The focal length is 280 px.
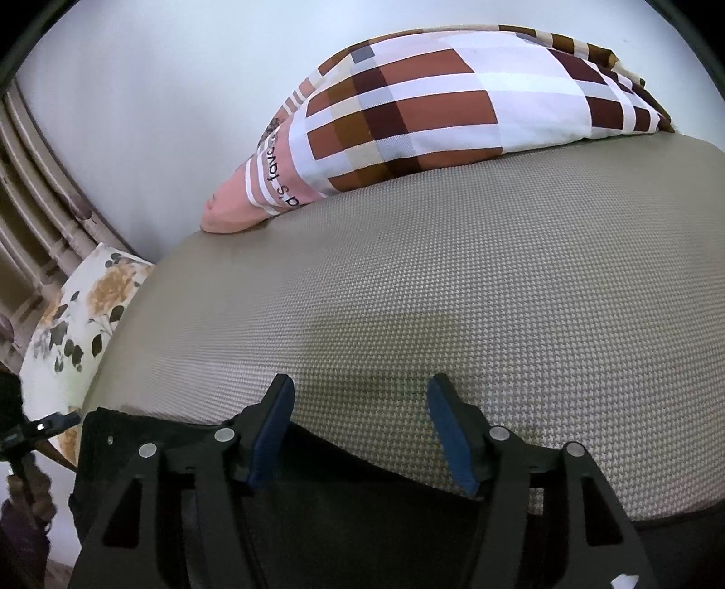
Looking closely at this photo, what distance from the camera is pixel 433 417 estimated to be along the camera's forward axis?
0.10 m

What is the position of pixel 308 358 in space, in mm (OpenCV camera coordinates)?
(-32, 30, 166)

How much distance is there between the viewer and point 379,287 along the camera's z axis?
0.577ft

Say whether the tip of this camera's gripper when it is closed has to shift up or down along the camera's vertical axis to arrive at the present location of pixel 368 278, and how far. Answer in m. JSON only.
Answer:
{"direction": "up", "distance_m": 0.056}

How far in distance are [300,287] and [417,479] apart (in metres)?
0.16

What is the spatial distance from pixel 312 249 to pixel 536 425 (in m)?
0.21

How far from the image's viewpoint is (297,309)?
0.653 feet

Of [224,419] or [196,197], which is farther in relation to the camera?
[196,197]

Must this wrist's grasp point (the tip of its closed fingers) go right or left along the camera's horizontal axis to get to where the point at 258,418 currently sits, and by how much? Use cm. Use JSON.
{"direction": "left", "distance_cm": 3.6}

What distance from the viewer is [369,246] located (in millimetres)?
206

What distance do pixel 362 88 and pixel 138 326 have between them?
50.3 cm

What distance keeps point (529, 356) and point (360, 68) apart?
31.7 cm

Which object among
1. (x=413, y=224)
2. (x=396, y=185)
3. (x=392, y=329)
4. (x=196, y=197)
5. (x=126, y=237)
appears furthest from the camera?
(x=126, y=237)

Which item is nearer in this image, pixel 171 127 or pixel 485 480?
pixel 485 480

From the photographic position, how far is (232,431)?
0.07 m

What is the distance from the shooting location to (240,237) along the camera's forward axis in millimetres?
358

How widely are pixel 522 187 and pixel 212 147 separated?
0.58 m

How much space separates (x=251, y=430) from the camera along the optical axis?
79mm

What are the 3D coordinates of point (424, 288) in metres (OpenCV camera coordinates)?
(0.036, -0.011, 0.159)

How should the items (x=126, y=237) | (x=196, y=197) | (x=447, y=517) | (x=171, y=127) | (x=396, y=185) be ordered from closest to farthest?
(x=447, y=517) → (x=396, y=185) → (x=171, y=127) → (x=196, y=197) → (x=126, y=237)

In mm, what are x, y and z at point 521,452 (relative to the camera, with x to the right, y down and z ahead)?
(46, 42, 64)

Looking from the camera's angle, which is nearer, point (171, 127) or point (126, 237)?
point (171, 127)

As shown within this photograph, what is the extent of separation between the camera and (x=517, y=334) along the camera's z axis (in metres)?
0.12

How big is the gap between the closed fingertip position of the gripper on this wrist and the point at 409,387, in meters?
0.02

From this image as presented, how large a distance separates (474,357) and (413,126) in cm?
19.3

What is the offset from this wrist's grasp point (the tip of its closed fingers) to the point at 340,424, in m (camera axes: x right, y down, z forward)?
(-0.012, 0.021, 0.001)

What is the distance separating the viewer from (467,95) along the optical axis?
17.2cm
